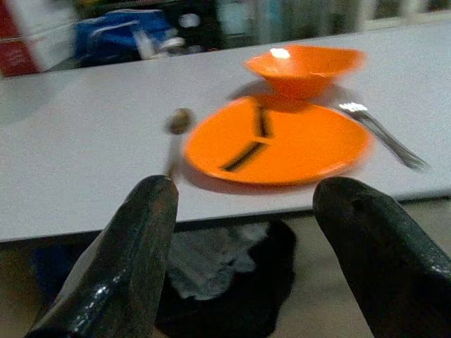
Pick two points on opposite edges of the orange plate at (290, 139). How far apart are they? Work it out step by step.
Physical span ~ 22.5 cm
Opposite edges: (188, 139), (371, 139)
Apparent span = 371 - 188 = 183 px
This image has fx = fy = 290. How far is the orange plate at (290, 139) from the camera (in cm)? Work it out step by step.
Depth = focal length * physical span / apparent span = 290 * 22.5 / 183 = 35.7 cm
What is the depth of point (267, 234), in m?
0.87
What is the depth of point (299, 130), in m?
0.39
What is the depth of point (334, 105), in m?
0.44
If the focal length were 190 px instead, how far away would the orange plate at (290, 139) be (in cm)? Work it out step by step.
Depth = focal length * physical span / apparent span = 190 * 22.5 / 183 = 23.4 cm
